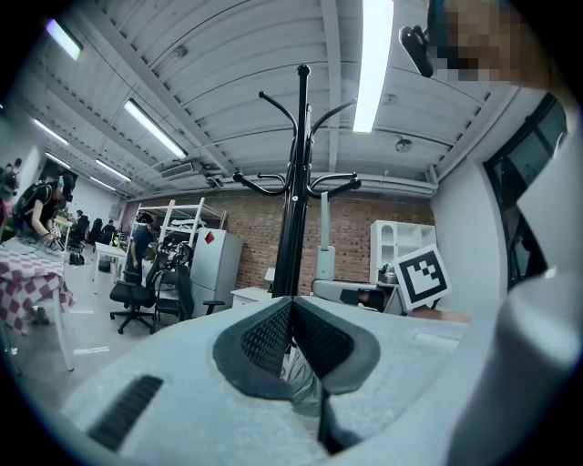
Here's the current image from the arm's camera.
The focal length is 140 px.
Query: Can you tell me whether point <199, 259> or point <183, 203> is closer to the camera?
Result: Going with point <199, 259>.
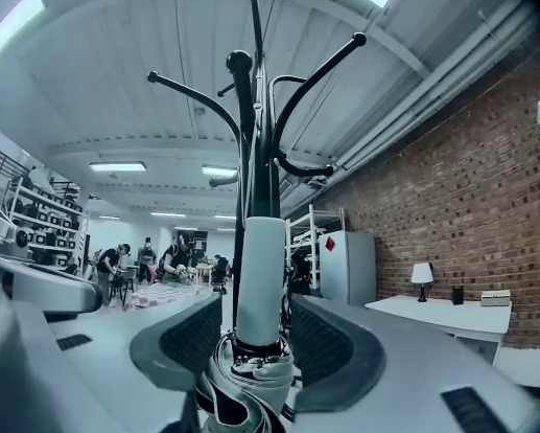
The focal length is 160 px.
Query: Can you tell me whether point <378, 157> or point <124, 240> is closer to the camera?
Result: Going with point <378, 157>.
